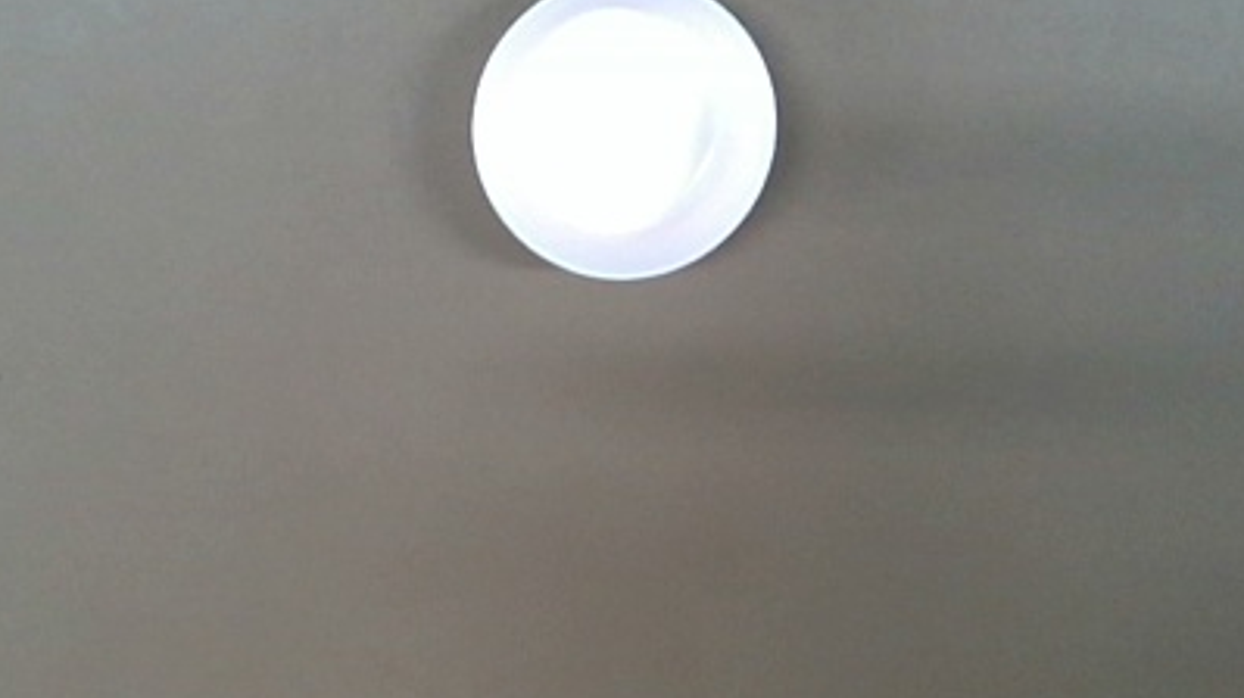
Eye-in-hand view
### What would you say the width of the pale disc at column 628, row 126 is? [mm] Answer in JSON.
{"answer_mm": 128}

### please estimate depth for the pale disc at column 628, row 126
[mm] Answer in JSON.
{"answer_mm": 513}

